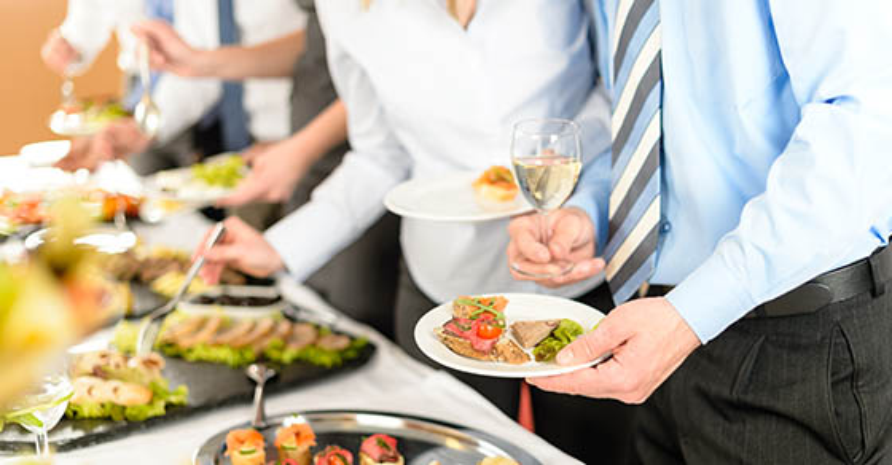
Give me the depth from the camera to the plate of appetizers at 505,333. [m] roughly 1.508 m
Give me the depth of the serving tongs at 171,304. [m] roughly 1.912 m
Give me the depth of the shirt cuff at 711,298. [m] roughly 1.447 m
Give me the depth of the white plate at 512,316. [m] roughly 1.570 m
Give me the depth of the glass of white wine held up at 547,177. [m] roughly 1.604 m
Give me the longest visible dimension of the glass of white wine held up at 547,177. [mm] roughly 179 mm
